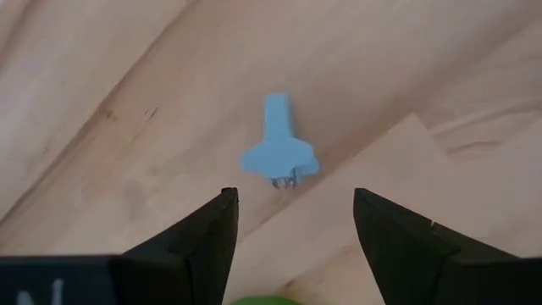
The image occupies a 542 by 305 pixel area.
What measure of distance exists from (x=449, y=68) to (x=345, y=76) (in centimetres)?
5.7

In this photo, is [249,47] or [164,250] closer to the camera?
[164,250]

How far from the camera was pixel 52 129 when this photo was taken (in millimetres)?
202

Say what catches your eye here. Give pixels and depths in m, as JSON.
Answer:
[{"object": "small blue stapler remover", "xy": [279, 145], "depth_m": 0.129}]

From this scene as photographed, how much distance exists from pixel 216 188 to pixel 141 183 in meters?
0.058

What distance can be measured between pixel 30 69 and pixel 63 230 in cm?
12.6

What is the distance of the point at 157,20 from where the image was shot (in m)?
0.171

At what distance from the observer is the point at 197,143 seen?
18.6 centimetres

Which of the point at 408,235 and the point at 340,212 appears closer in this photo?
the point at 408,235

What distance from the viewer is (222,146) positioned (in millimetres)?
184

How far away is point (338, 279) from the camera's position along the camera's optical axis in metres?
0.195

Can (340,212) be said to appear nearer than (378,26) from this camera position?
No

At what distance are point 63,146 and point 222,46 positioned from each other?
0.474ft

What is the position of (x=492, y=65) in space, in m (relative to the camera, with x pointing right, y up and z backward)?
(0.120, 0.049, -0.149)

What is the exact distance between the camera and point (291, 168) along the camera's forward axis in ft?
0.430

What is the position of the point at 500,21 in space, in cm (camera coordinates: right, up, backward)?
(12.0, 7.1, -14.3)

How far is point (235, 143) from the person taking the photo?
7.17 inches

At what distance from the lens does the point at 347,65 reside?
16.0 cm
